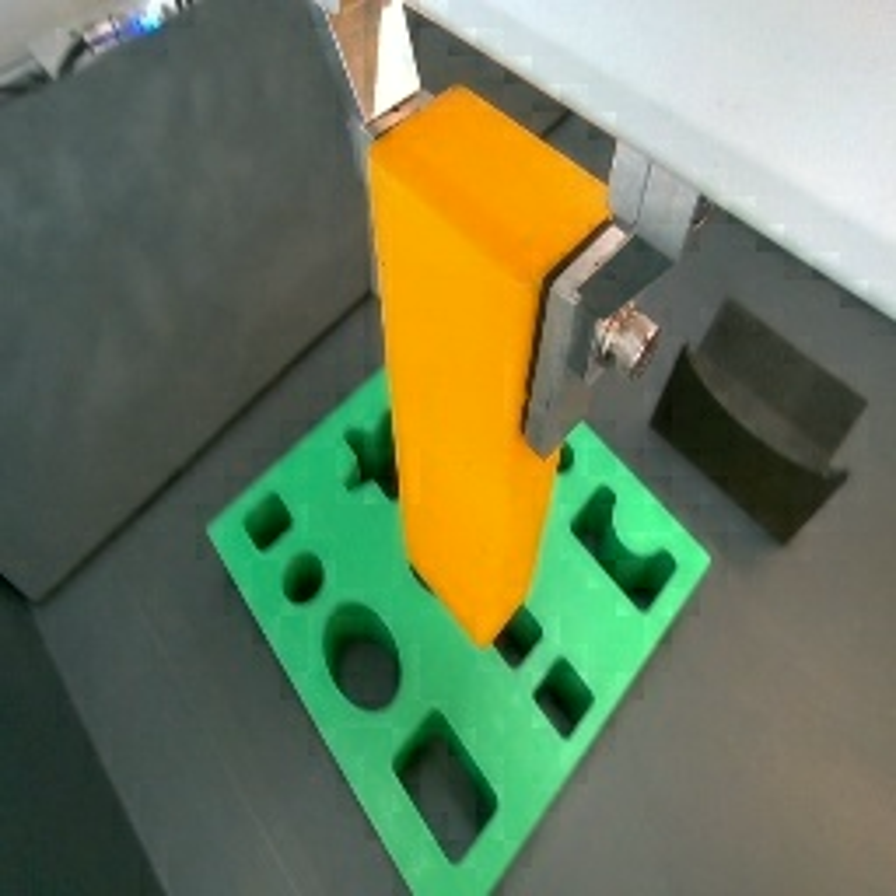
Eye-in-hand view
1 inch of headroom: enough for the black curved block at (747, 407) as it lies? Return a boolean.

false

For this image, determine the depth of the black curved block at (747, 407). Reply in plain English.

The black curved block at (747, 407) has a depth from the camera of 17.6 inches.

